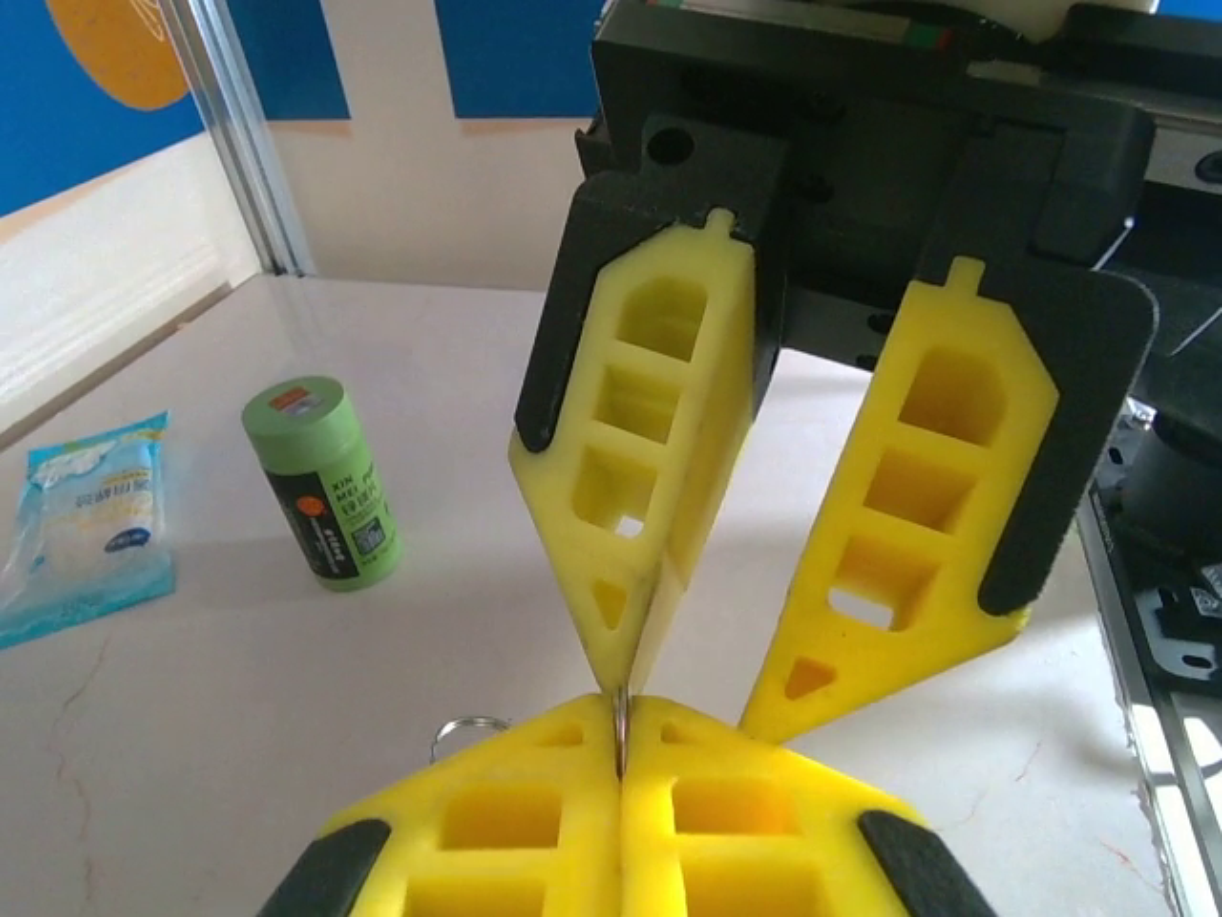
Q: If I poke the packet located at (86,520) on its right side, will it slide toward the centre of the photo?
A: no
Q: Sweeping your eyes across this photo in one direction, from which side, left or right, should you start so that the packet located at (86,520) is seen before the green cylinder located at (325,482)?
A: left
